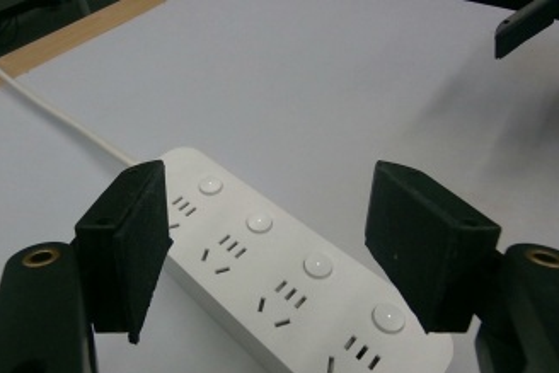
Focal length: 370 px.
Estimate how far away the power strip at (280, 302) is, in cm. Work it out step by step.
True span ≈ 7.0 cm
Opposite edges: (248, 348), (323, 241)
Apparent span = √((323 − 248)² + (348 − 241)²) = 131 px
Depth = focal length × true span / apparent span = 370 × 7.0 / 131 = 19.8 cm
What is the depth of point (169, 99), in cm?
35.1
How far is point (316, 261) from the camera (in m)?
0.20
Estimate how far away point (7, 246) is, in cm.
25.4
